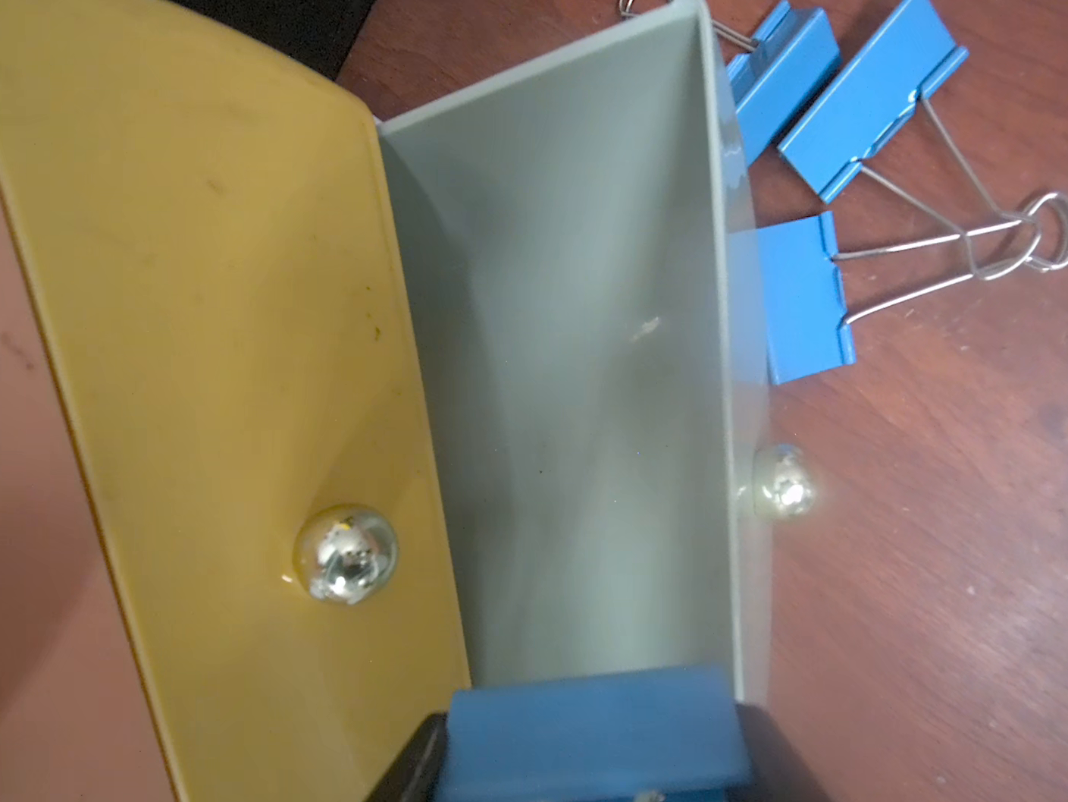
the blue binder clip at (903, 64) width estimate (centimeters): 2.6
